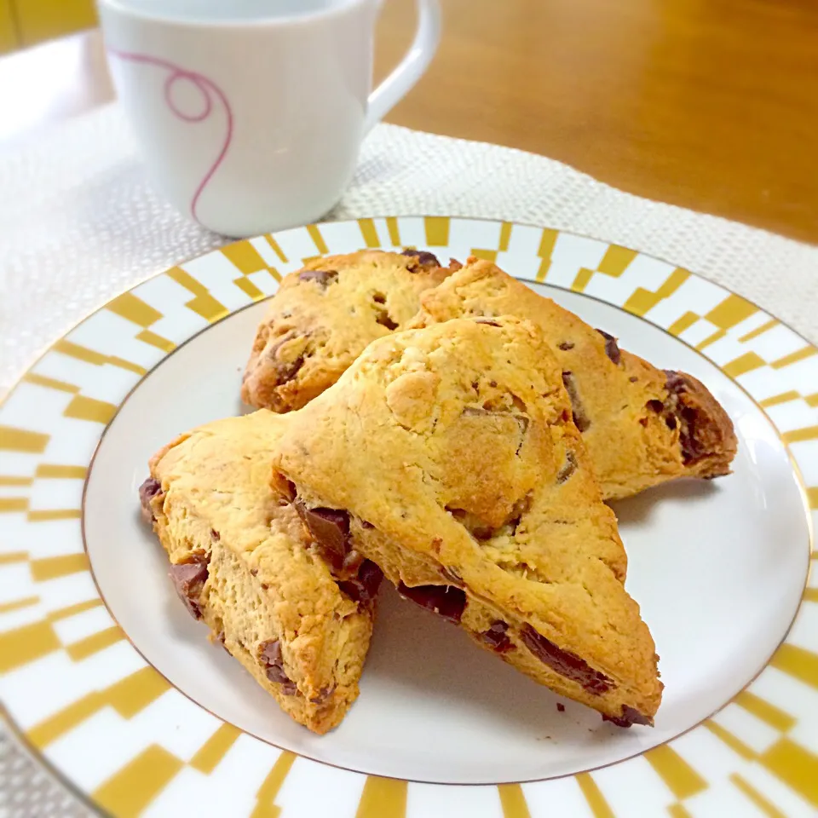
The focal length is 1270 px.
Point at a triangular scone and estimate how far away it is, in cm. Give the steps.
Pixel: (476, 503)
Endpoints: (357, 360), (653, 711)
Apparent size = sqrt((653 - 357)**2 + (711 - 360)**2) = 459 px
Physical size ~ 8.8 cm
Distance = focal length * physical size / apparent size = 1270 * 8.8 / 459 = 24.3 cm
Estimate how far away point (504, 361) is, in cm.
25.5
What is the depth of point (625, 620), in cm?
24.0
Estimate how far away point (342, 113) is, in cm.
35.5
